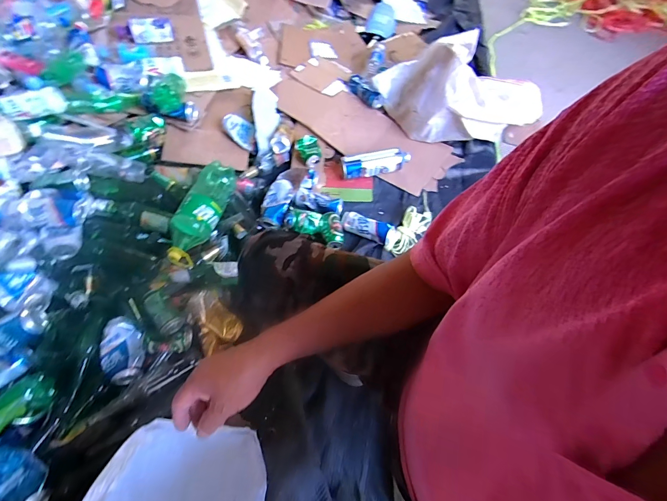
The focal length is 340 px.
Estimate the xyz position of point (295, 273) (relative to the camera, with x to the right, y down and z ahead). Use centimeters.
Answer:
(-5.4, 3.3, 47.5)

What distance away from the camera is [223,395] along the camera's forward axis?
0.40m

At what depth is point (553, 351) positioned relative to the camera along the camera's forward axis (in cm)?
20.6

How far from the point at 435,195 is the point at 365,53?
83.4cm

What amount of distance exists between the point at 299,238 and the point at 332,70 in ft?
3.91

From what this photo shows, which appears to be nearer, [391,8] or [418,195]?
[418,195]

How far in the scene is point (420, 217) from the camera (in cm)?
108.5

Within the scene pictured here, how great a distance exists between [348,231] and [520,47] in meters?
1.37

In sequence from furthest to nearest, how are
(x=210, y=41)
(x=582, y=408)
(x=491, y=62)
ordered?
(x=491, y=62), (x=210, y=41), (x=582, y=408)

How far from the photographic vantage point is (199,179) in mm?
1004

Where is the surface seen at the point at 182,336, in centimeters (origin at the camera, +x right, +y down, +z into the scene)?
(-39.1, 22.3, 86.8)

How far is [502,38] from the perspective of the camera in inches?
64.97

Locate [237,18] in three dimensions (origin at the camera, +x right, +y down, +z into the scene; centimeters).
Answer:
(-40.8, -98.3, 142.0)

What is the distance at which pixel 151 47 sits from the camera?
117.3cm

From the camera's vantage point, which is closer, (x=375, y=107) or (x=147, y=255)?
(x=147, y=255)

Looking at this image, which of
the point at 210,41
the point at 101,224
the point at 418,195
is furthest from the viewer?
the point at 210,41

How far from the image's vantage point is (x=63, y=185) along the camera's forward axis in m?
0.85

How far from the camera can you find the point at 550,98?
147.9cm

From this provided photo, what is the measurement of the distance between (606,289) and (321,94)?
132.1 centimetres

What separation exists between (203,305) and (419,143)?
0.94 m

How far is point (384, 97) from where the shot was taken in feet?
4.38

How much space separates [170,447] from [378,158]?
982 millimetres

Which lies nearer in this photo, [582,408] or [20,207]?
[582,408]
